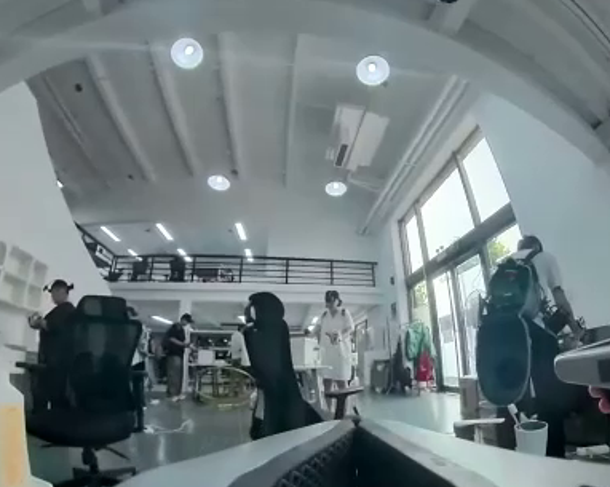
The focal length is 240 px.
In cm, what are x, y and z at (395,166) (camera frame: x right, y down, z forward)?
(207.7, -190.9, 560.2)

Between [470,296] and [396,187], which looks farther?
[396,187]

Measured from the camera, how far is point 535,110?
1318 millimetres

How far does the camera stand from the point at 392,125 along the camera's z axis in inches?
209.20

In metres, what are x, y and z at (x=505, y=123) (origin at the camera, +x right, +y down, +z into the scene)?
(2.810, -1.984, 2.821)

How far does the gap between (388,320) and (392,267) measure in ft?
4.798

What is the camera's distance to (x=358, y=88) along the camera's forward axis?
5.000m

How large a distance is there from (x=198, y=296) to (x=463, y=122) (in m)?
7.161

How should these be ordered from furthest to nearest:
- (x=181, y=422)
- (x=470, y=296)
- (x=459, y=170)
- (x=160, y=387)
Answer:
(x=160, y=387), (x=459, y=170), (x=470, y=296), (x=181, y=422)

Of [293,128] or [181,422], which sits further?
[293,128]

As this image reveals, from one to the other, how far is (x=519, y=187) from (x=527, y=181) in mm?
145

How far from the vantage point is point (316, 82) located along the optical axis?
5066mm

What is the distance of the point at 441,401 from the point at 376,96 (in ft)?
20.091

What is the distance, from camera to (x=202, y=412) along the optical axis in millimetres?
3200

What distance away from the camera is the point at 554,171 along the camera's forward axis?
1.976 m

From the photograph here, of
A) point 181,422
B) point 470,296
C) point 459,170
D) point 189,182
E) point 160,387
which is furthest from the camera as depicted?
point 189,182

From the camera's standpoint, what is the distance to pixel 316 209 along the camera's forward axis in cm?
772.4

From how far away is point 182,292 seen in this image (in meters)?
6.199

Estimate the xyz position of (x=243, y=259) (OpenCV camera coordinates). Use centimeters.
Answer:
(-174.3, 41.8, 695.9)

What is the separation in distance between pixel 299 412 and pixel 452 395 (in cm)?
416.1

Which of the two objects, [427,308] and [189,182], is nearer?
[427,308]

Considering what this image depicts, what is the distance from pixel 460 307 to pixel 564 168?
2956mm

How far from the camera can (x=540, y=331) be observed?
0.882 m
